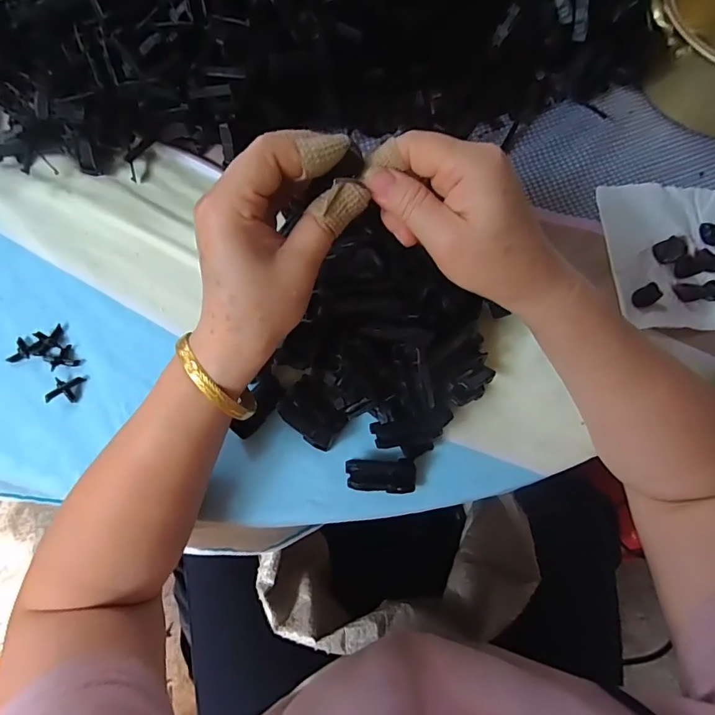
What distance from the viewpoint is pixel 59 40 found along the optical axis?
14.23 inches

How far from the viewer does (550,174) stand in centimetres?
42.9

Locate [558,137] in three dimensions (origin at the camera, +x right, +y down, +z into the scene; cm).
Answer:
(18.8, -20.6, 43.9)

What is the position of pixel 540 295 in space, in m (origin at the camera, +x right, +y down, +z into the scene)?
(0.092, -0.031, 0.235)

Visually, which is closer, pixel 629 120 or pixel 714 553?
pixel 714 553

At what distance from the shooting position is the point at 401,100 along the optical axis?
427 millimetres

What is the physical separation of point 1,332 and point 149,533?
8.26 inches

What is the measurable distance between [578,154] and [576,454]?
0.276m

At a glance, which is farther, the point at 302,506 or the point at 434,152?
the point at 302,506

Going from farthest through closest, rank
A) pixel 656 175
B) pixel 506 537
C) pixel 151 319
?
pixel 506 537, pixel 656 175, pixel 151 319

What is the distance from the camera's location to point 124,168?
16.19 inches

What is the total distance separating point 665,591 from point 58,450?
1.334 ft

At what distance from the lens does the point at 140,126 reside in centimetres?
41.5

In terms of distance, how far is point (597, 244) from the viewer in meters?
0.399

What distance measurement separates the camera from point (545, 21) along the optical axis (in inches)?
16.18

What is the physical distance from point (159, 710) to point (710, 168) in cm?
57.9

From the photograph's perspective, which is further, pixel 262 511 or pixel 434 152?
pixel 262 511

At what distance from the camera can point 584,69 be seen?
0.427 m

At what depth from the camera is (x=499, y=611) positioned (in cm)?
48.3

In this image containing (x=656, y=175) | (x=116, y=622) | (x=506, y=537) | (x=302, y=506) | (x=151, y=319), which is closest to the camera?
(x=116, y=622)

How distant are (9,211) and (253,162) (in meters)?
0.311

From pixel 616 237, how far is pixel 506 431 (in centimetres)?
19.5

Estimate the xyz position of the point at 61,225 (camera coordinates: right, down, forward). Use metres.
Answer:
(-0.244, -0.109, 0.388)
